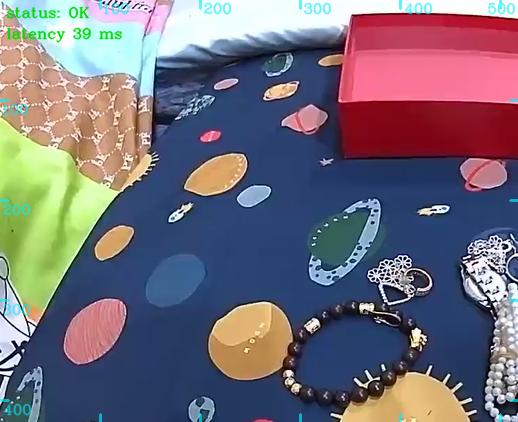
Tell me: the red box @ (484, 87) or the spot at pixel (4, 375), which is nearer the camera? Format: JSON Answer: {"estimate": "spot at pixel (4, 375)"}
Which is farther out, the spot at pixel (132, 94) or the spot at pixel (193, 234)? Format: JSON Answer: {"estimate": "spot at pixel (132, 94)"}
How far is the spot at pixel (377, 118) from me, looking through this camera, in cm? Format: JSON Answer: {"estimate_cm": 28.7}
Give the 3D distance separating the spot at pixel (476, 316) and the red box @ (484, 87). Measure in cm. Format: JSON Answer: {"estimate_cm": 27.8}
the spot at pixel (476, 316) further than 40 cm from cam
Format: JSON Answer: {"estimate": false}
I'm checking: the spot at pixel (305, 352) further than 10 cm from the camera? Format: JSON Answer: {"estimate": true}
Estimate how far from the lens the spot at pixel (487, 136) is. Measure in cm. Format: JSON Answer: {"estimate_cm": 27.5}
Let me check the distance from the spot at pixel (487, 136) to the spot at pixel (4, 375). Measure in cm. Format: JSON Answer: {"estimate_cm": 41.0}
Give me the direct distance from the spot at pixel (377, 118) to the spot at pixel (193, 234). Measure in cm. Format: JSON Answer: {"estimate_cm": 15.0}
